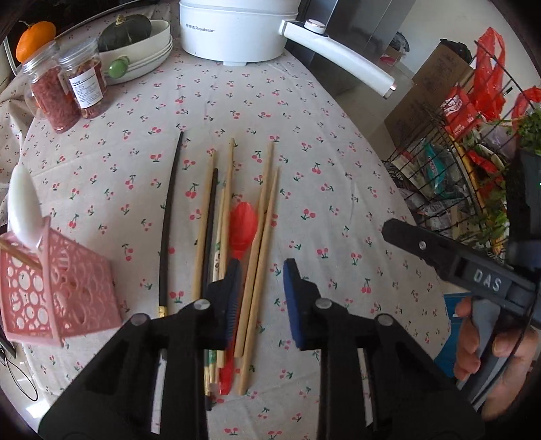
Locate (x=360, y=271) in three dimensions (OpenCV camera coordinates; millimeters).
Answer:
(110, 65, 206)

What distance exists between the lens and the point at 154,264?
171 millimetres

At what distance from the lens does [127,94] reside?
0.238m

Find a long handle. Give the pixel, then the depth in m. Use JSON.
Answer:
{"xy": [338, 57], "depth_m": 0.239}

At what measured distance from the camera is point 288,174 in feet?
0.781

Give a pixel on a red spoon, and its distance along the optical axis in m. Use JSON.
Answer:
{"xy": [243, 226], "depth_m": 0.194}

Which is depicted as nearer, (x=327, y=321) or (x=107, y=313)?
(x=327, y=321)

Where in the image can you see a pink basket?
[50,290]

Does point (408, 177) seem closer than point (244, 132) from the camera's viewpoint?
No

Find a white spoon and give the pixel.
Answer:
[24,206]

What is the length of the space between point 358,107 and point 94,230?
1129 millimetres

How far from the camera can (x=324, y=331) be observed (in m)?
0.068

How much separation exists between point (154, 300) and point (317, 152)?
10.06 inches

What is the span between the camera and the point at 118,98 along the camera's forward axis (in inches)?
9.13

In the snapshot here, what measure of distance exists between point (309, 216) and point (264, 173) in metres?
0.069

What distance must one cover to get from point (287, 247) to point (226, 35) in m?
0.330

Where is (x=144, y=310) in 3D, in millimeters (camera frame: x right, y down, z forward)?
(-106, 89, 152)

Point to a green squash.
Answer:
[125, 33]

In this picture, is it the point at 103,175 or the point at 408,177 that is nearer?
the point at 103,175

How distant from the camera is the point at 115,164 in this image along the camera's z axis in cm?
19.7

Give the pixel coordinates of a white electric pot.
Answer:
(236, 30)

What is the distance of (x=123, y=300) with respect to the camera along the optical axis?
0.491ft

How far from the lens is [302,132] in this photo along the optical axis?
0.271m
